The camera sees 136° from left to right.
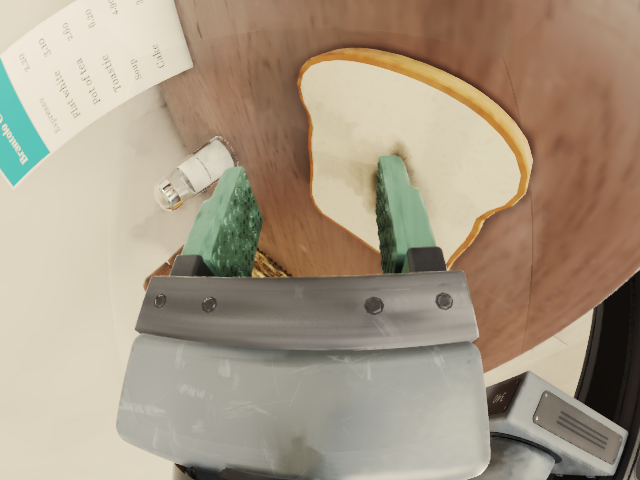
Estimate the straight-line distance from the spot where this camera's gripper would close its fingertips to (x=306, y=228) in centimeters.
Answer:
12.2

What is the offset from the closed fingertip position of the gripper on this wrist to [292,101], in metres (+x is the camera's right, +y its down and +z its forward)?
(-0.013, -0.058, 0.016)

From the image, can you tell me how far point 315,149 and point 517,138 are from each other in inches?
3.99

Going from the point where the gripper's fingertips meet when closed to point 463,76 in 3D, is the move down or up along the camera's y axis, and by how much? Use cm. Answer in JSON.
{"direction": "up", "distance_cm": 3.4}

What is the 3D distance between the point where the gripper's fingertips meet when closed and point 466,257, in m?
0.090

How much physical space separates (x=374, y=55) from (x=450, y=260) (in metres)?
0.101

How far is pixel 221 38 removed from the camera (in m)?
0.140

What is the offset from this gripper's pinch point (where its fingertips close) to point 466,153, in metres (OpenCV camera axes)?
(0.055, -0.007, -0.046)

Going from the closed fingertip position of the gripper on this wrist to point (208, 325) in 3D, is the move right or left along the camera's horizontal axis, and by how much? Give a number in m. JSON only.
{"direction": "left", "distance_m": 0.026}

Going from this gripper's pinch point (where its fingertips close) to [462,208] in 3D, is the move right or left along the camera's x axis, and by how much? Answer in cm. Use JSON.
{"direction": "right", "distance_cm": 6.2}

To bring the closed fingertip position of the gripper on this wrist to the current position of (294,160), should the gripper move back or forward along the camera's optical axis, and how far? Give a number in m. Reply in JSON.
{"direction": "forward", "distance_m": 0.058}

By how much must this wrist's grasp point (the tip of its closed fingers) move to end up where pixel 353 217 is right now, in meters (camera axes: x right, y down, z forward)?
(0.023, 0.011, 0.032)

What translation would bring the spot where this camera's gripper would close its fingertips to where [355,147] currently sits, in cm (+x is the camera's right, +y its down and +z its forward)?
(2.0, -1.9, -0.9)

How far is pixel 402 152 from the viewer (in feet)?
0.352

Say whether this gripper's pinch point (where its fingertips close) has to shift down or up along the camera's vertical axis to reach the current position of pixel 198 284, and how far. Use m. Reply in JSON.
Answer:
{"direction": "down", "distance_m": 0.037}

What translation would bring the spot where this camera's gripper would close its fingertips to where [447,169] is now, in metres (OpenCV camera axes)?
(0.052, -0.003, -0.035)

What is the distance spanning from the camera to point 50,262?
0.815 feet

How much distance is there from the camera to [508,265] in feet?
0.374

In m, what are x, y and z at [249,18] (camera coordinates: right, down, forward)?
(-0.040, -0.127, 0.114)

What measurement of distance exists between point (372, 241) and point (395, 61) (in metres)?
0.107
